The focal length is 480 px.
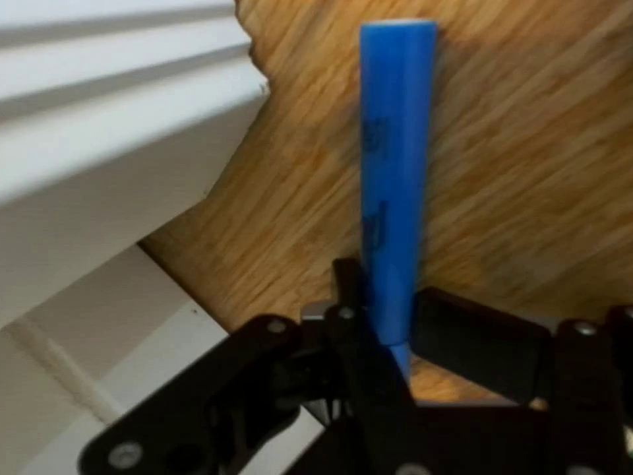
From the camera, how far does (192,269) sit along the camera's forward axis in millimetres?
207

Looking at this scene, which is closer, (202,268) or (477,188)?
(477,188)

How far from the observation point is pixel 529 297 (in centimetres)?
14.9

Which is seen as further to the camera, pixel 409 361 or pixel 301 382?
pixel 409 361

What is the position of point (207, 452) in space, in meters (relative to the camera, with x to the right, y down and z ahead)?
(-0.019, 0.037, 0.083)

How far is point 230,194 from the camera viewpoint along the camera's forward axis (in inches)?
7.01

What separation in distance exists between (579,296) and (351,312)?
6.8cm

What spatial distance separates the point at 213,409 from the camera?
0.304 ft

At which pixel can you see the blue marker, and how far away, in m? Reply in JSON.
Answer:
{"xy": [394, 164], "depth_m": 0.132}

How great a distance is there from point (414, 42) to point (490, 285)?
0.08 m

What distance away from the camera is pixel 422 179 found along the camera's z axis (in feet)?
0.45

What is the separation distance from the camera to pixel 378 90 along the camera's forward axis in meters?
0.12

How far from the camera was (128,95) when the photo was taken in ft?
0.34

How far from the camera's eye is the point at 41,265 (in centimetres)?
10.7

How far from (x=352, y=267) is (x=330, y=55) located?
0.214 ft

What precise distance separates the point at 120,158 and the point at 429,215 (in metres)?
0.09

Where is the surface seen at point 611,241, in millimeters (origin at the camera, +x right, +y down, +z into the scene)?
(78, 1, 132)

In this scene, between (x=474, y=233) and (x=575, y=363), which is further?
(x=474, y=233)
